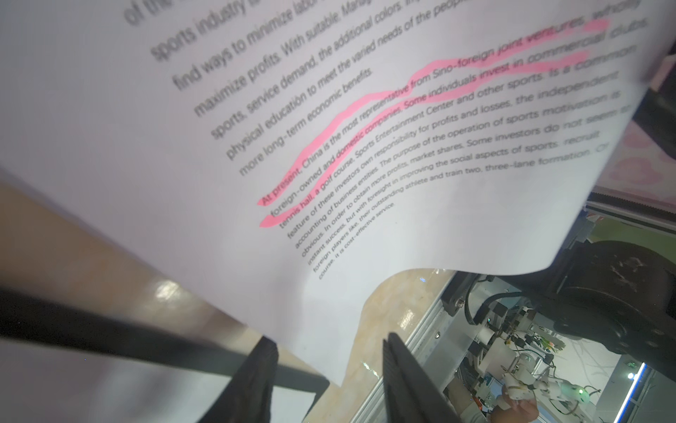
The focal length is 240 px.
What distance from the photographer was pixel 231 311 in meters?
0.090

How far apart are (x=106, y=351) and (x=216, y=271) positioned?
0.034 m

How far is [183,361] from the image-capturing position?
0.085 metres

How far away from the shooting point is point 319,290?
120 millimetres

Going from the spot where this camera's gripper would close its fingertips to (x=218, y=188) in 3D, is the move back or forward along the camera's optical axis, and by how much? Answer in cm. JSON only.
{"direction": "back", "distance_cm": 2.4}

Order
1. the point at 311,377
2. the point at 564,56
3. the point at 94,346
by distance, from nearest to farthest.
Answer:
the point at 94,346 < the point at 564,56 < the point at 311,377

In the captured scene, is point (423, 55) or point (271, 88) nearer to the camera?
point (271, 88)

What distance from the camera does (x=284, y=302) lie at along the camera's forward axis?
0.352ft

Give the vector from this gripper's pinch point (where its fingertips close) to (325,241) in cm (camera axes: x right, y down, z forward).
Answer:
(-0.1, -3.8, 1.5)

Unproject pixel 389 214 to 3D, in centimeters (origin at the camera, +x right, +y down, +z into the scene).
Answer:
(3.3, 0.2, 13.1)

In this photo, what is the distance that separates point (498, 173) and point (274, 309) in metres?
0.123

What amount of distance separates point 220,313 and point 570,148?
0.523ft

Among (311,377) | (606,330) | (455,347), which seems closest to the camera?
(311,377)

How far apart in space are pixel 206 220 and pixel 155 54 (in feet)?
0.130

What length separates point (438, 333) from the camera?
1.073 feet

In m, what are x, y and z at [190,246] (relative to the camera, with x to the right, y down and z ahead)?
(-0.042, 0.010, 0.071)

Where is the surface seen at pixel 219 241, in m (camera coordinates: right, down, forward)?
(-0.036, 0.009, 0.077)

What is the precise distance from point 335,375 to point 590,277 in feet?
0.860

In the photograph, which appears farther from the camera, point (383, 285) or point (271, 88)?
point (383, 285)

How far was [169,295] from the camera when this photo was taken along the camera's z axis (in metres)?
0.073

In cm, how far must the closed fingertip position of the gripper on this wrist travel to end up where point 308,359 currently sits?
5.2

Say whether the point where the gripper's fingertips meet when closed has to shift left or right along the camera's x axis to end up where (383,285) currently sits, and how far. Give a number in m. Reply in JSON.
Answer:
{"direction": "right", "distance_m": 0.038}

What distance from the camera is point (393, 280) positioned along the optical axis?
175 mm

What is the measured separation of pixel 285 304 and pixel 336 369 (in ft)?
0.289

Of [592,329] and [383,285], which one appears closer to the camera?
[383,285]

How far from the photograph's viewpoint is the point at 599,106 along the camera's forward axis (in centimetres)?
9.4

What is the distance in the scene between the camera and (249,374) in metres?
0.071
